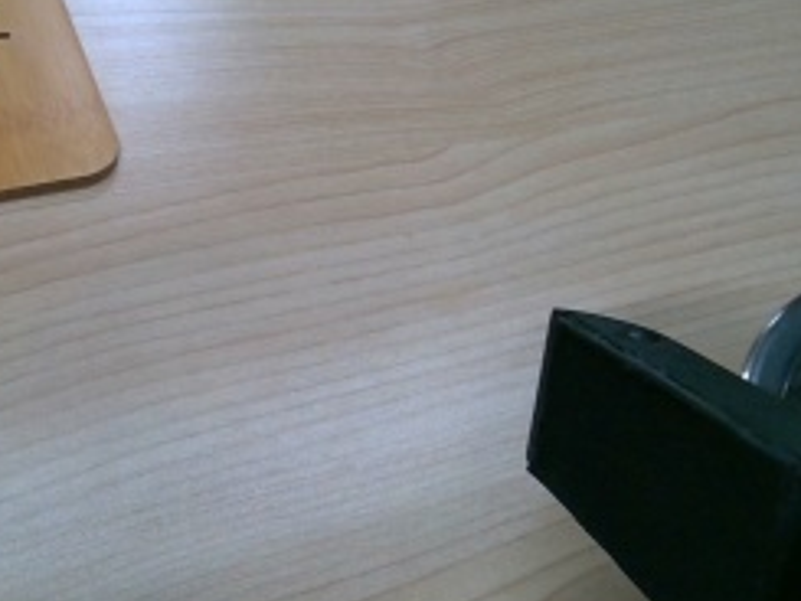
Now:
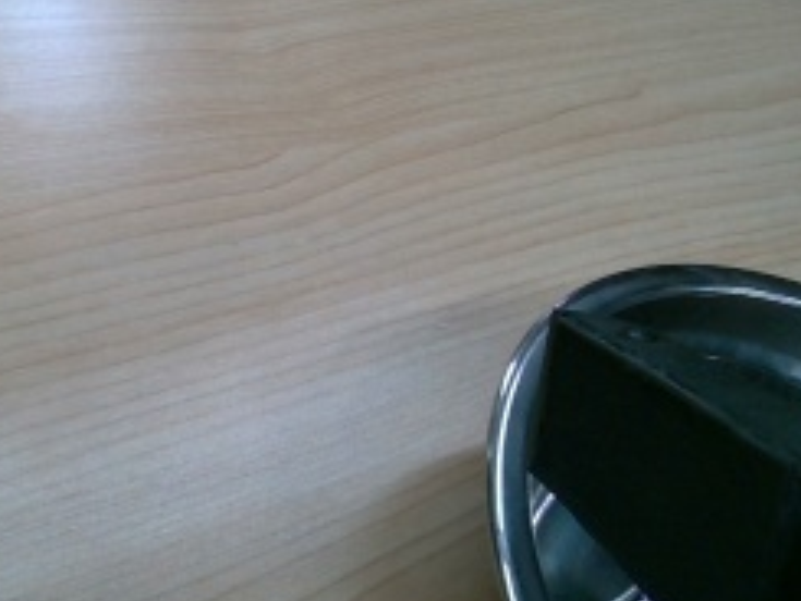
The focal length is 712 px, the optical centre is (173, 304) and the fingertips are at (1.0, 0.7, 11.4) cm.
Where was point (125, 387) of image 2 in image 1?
[314, 371]
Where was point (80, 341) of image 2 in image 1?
[267, 324]
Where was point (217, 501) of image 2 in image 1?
[412, 485]
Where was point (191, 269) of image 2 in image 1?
[368, 259]
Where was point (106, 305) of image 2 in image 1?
[289, 291]
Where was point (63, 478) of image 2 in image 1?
[262, 455]
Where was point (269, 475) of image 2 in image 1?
[461, 463]
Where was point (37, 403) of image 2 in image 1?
[233, 382]
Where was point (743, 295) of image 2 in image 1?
out of view
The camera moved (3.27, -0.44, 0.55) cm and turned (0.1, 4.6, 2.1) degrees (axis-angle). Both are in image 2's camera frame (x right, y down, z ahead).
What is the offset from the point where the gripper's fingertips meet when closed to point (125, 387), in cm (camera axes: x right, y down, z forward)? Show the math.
In image 1: (314, 371)
Lens distortion: small
With the camera's turn undone = (314, 371) rotated by (-0.1, -4.6, -2.1) degrees = (258, 367)
Shift in x = 258 - 125 = 133 px
Pixels from centre = 258 - 173 = 85 px
Depth = (focal length · move right - pixels from centre · move ahead) / shift = (712 · 3.27 - 85 · 0.55) / 133 = (2328.24 - 46.75) / 133 = 2281.49 / 133 = 17.2 cm
Right of the camera = (x - centre x) · depth / focal length = (125 - 173) · 17.2 / 712 = -1.2 cm
Down from the camera = (y - centre y) · depth / focal length = (387 - 304) · 17.2 / 712 = 2.0 cm
Offset = (right, down, depth) - fingertips = (-1.2, 2.0, 17.2) - (1.0, 0.7, 11.4) = (-2.2, 1.3, 5.8) cm
Would the fingertips close on that exact spot? no
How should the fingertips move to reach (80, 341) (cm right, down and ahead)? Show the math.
In image 1: (267, 324)
Lens distortion: small
With the camera's turn undone = (267, 324) rotated by (-0.1, -4.6, -2.1) degrees = (210, 323)
Shift in x = 210 - 80 = 130 px
Pixels from centre = 210 - 173 = 37 px
Depth = (focal length · move right - pixels from centre · move ahead) / shift = (712 · 3.27 - 37 · 0.55) / 130 = (2328.24 - 20.35) / 130 = 2307.89 / 130 = 17.8 cm
Right of the camera = (x - centre x) · depth / focal length = (80 - 173) · 17.8 / 712 = -2.3 cm
Down from the camera = (y - centre y) · depth / focal length = (341 - 304) · 17.8 / 712 = 0.9 cm
Offset = (right, down, depth) - fingertips = (-2.3, 0.9, 17.8) - (1.0, 0.7, 11.4) = (-3.3, 0.2, 6.4) cm
Would the fingertips close on that exact spot? no
